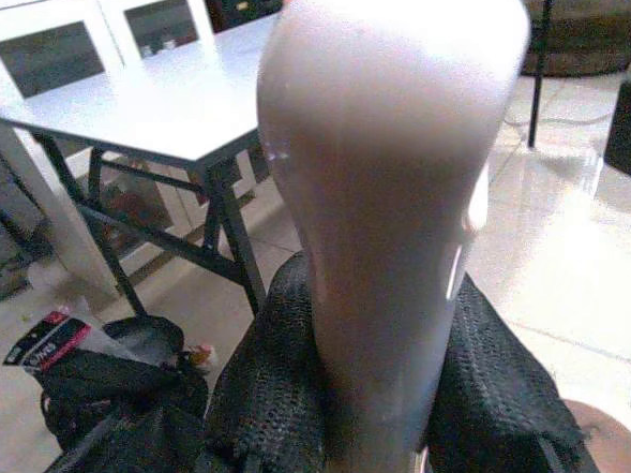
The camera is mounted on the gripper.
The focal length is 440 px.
1. What's the depth to the spot at (335, 413)?
6.4 cm.
2. Which is further off, the spot at (261, 351) or the spot at (12, 162)?
The spot at (12, 162).
3. Estimate the distance from the camera to the spot at (318, 449).
5.7 cm.
4. depth from camera for the spot at (261, 352)
6.3 cm.
